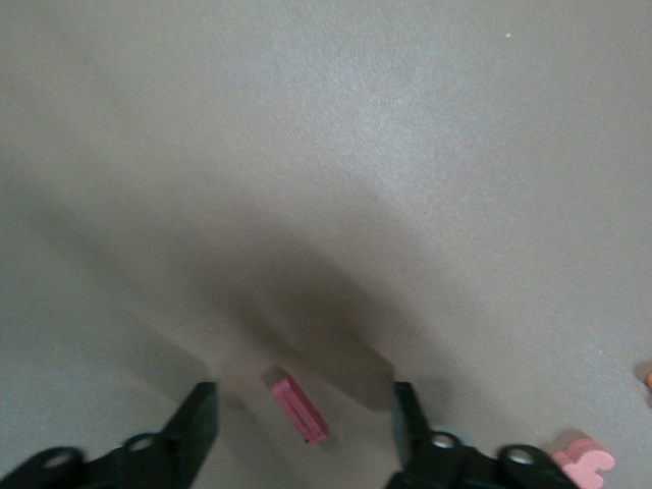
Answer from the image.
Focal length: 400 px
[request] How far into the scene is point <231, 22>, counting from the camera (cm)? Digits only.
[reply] 13.4
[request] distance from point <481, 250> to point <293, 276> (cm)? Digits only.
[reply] 7.0
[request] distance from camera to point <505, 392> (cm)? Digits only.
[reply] 15.5
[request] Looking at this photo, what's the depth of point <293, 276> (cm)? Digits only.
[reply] 14.8
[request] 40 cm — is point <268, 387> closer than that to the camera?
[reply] Yes.
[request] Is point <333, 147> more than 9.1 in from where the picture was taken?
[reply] No.
